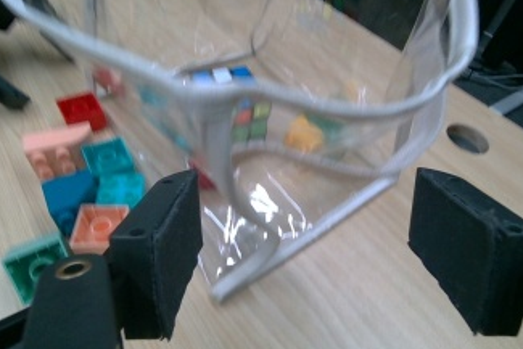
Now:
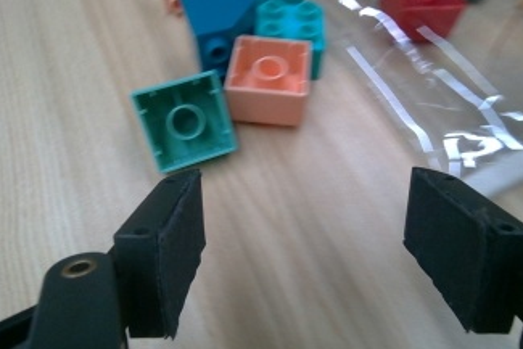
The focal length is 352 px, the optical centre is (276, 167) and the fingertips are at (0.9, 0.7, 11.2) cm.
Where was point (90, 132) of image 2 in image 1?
out of view
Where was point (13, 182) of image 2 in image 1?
out of view
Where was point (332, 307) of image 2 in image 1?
out of view
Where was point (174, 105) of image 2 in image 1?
[35, 259]
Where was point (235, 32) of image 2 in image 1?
[79, 204]
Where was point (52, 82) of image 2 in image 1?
out of view
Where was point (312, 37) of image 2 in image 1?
[132, 201]
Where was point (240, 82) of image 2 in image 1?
[81, 238]
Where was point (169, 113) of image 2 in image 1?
[31, 265]
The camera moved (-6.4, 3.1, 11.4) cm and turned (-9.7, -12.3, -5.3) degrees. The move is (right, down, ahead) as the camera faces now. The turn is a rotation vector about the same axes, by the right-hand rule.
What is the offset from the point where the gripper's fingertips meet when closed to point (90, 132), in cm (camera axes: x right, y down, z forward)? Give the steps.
In image 1: out of view, so can't triangulate
Depth ≈ 15.4 cm
Right of the camera = (x - centre x) * depth / focal length = (90 - 276) * 15.4 / 352 = -8.1 cm
Down from the camera = (y - centre y) * depth / focal length = (132 - 167) * 15.4 / 352 = -1.5 cm
From the fingertips = (right, down, depth) - fingertips = (-8.1, -1.5, 15.4) - (0.9, 0.7, 11.2) = (-9.0, -2.2, 4.2) cm
Between the fingers? no
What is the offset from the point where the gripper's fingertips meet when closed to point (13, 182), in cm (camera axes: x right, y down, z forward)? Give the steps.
In image 1: out of view, so can't triangulate
Depth ≈ 14.0 cm
Right of the camera = (x - centre x) * depth / focal length = (13 - 276) * 14.0 / 352 = -10.5 cm
Down from the camera = (y - centre y) * depth / focal length = (182 - 167) * 14.0 / 352 = 0.6 cm
From the fingertips = (right, down, depth) - fingertips = (-10.5, 0.6, 14.0) - (0.9, 0.7, 11.2) = (-11.4, -0.1, 2.8) cm
Between the fingers? no
